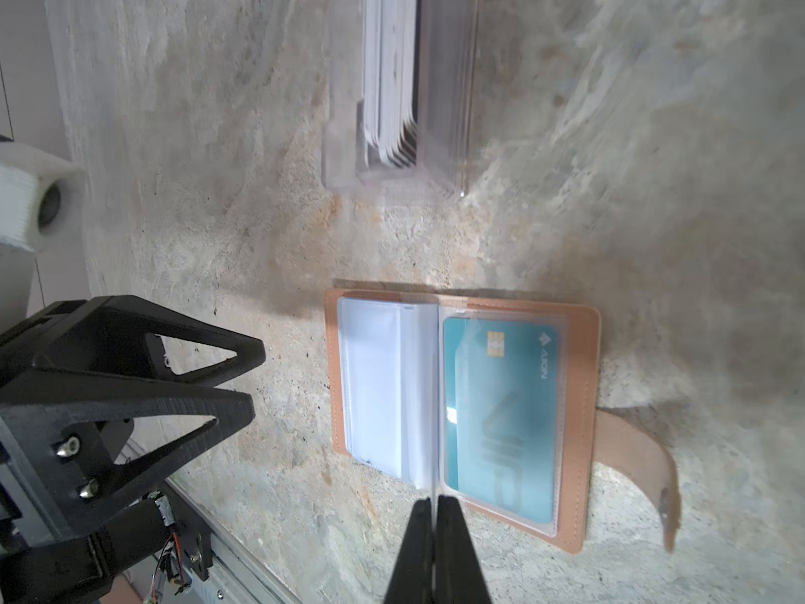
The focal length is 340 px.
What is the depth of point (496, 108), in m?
0.147
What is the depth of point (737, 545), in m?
0.123
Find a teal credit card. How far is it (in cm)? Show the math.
Position in the image: (501, 359)
Endpoints: (495, 506), (501, 321)
Apparent size = sqrt((501 - 495)^2 + (506 - 321)^2) = 185 px
Actual size: about 8.8 cm
Depth = focal length * actual size / apparent size = 340 * 8.8 / 185 = 16.2 cm
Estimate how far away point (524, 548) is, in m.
0.172
